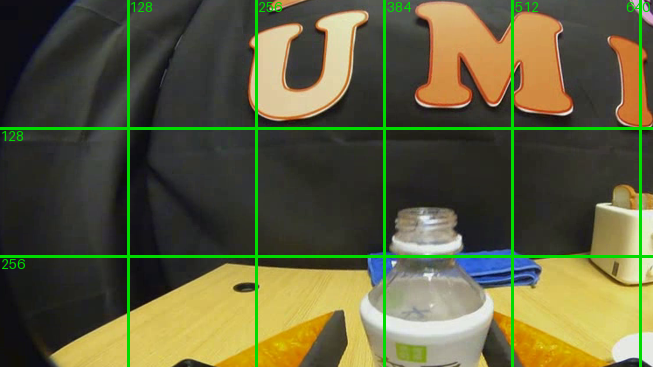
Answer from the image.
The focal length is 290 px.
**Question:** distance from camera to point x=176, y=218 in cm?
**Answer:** 74.4cm

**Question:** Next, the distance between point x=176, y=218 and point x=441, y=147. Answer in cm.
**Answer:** 75.1cm

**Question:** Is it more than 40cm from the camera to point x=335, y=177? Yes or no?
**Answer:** Yes

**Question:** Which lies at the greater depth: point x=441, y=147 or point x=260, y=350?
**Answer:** Point x=441, y=147

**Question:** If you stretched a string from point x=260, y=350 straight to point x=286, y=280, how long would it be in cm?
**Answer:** 51.2cm

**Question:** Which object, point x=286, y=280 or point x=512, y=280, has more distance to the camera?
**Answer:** Point x=286, y=280

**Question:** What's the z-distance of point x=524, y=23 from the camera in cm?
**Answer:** 45.4cm

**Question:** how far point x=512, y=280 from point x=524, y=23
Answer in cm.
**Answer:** 69.7cm

